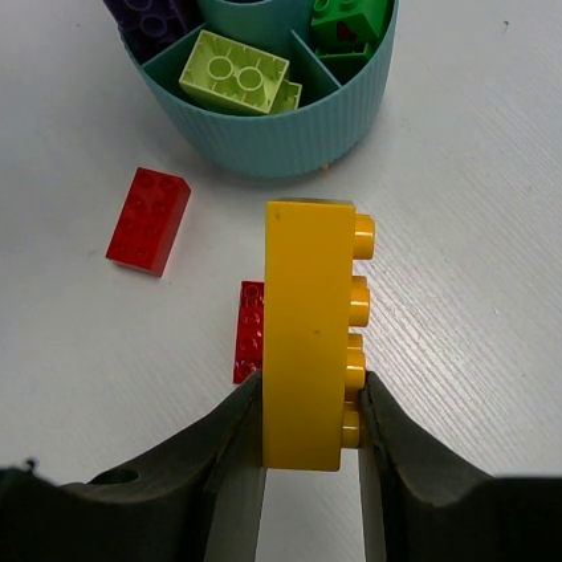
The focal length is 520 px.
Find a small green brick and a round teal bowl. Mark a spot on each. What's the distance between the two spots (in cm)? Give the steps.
Small green brick: at (228, 76), depth ≈ 26.2 cm
Round teal bowl: at (297, 142), depth ≈ 28.6 cm
Offset in the image plane ≈ 4.2 cm
Depth offset = 28.6 − 26.2 = 2.4 cm
Total distance = √(offset in the image plane² + depth offset²) = √(4.2² + 2.4²) = 4.8 cm
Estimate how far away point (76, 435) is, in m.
0.326
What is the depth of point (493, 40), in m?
0.367
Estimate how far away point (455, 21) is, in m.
0.369
